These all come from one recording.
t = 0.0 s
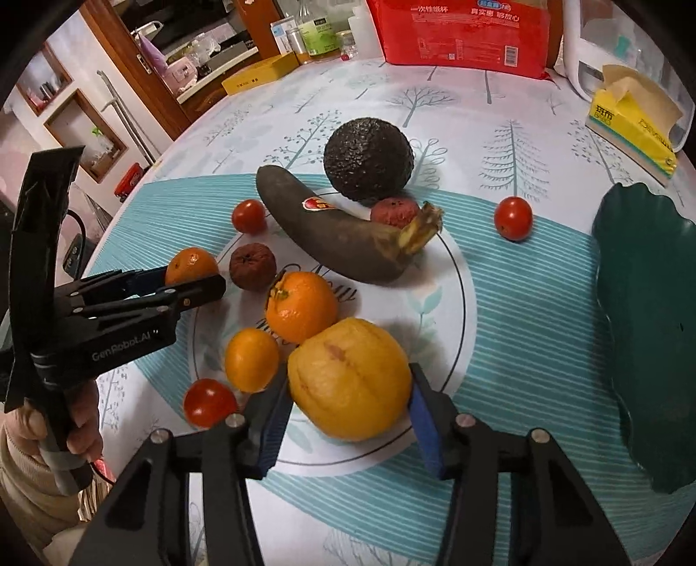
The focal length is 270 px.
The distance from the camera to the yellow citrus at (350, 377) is 8.8 centimeters.
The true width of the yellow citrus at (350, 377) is 4.6 centimeters.
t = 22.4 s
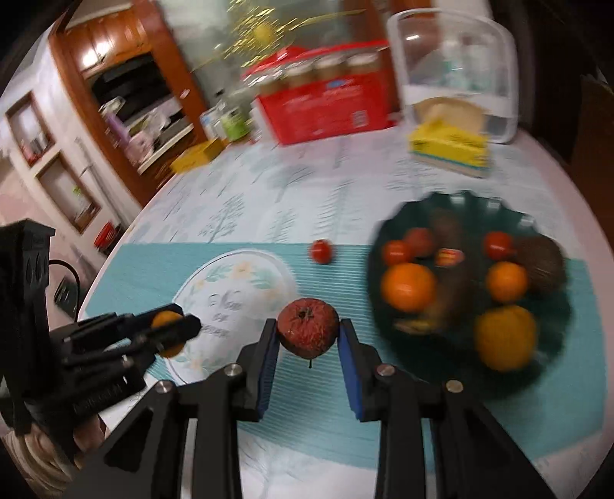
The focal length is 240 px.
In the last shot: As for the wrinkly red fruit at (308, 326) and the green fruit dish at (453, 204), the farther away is the green fruit dish.
